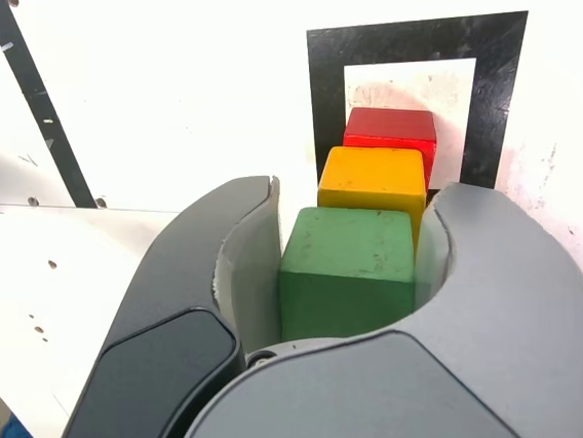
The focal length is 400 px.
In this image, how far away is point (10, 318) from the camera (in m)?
0.42

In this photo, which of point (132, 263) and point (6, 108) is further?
point (132, 263)

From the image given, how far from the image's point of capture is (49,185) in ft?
0.97

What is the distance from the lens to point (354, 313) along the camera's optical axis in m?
0.12

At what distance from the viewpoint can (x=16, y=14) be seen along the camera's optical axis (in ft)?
0.74

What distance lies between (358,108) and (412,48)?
0.04 meters

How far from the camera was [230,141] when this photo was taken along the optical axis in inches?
9.46

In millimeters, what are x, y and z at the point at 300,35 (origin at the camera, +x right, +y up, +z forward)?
(4, 91, 199)

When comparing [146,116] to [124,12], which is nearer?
[124,12]

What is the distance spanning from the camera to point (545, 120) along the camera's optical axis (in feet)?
0.65

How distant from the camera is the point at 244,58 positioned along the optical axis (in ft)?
0.69

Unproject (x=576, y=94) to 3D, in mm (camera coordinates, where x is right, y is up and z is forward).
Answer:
(131, 58, 188)

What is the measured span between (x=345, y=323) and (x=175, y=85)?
0.17 meters

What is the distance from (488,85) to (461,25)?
0.03 m

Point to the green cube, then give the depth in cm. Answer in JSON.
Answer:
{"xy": [347, 270], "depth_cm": 11.7}

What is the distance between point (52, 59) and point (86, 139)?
0.05 metres

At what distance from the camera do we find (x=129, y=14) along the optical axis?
0.693ft

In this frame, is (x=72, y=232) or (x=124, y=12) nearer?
(x=124, y=12)
